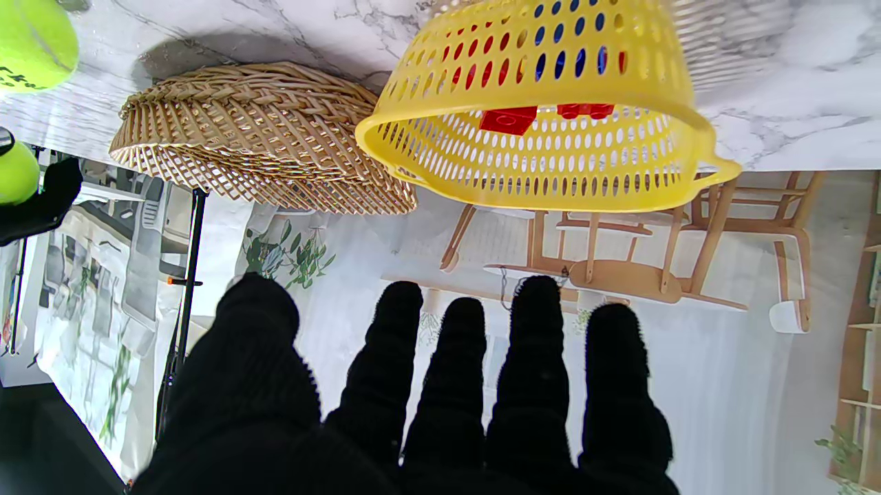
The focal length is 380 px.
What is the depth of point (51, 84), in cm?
22.6
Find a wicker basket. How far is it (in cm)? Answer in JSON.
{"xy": [263, 133], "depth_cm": 24.3}
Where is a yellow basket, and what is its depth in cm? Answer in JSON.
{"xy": [551, 130], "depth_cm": 26.6}
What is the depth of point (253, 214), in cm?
112.6
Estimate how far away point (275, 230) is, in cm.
106.4
